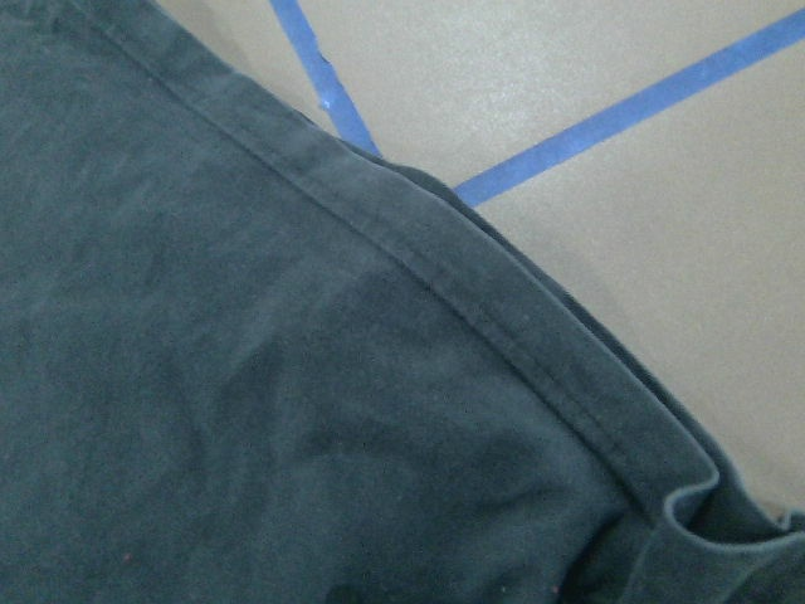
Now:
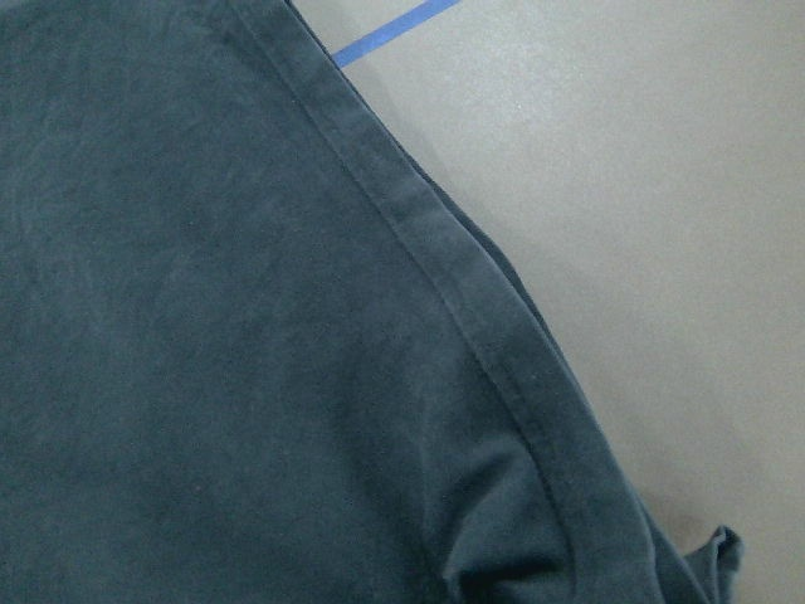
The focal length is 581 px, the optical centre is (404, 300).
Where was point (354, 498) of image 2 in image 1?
out of view
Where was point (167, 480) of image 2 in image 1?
out of view
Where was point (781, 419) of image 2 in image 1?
out of view
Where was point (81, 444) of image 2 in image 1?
out of view
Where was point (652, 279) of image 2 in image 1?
out of view
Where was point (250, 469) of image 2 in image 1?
out of view
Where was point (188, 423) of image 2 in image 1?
out of view
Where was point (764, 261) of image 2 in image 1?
out of view
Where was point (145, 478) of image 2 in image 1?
out of view
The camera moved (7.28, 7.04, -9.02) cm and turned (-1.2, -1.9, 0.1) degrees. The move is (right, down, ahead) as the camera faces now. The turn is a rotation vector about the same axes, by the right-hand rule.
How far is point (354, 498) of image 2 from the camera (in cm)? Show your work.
In image 1: out of view, so can't triangulate
Depth ≈ 20.9 cm
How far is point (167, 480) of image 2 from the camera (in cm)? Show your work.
In image 1: out of view, so can't triangulate
Depth ≈ 23.1 cm
